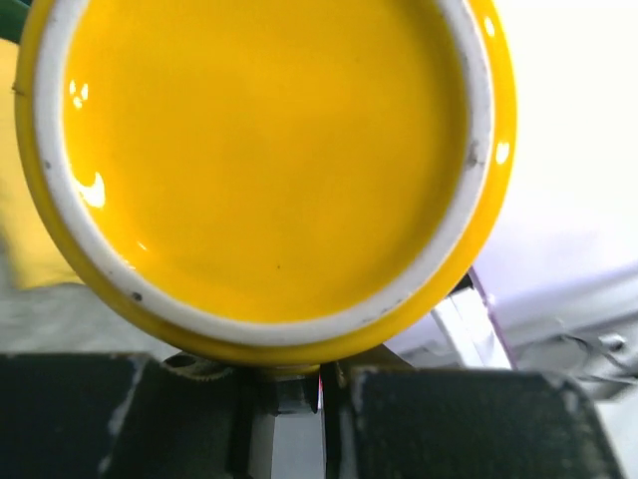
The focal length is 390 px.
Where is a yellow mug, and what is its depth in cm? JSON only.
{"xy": [269, 160], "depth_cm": 7.5}
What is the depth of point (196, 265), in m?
0.07
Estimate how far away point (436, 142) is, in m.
0.07
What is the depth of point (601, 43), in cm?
61.1
